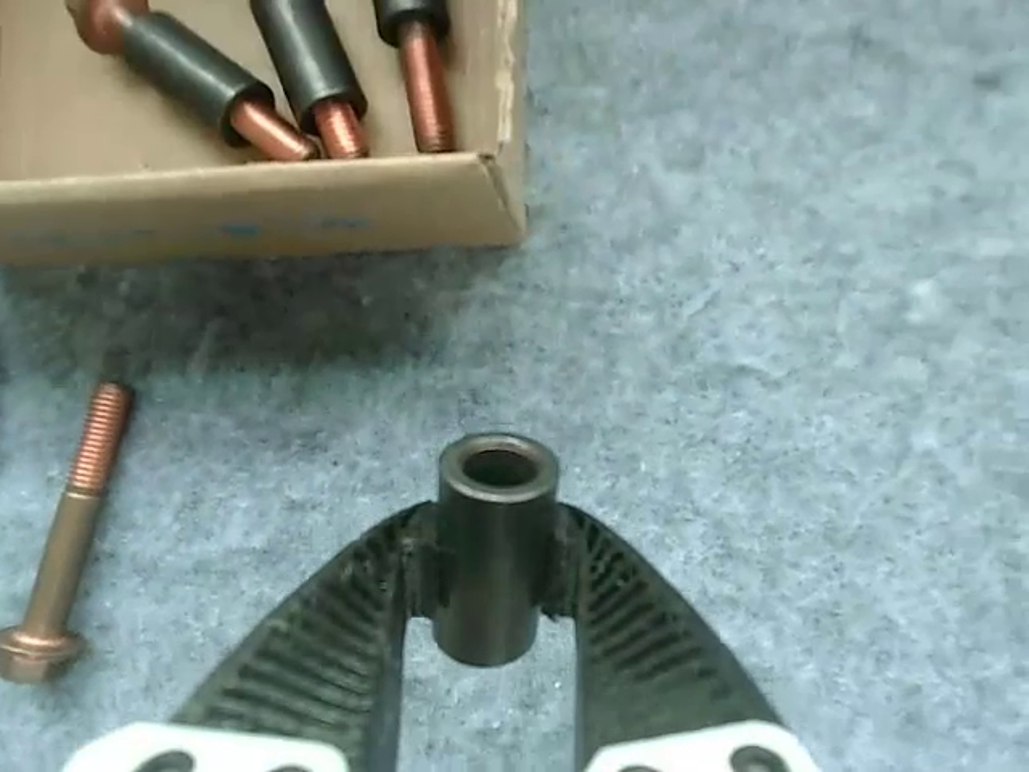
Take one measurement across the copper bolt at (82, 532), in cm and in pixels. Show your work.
True span ≈ 6.6 cm
Endpoints: (24, 682), (125, 426)
Apparent span = √((125 - 24)² + (682 - 426)²) = 275 px
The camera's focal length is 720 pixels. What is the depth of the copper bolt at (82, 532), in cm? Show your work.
Distance from the camera = focal length × true span / apparent span = 720 × 6.6 / 275 = 17.3 cm
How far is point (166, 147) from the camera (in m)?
0.194
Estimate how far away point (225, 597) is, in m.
0.184
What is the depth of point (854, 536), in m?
0.164
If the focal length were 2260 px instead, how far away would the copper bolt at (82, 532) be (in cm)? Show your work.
Distance from the camera = focal length × true span / apparent span = 2260 × 6.6 / 275 = 54.2 cm
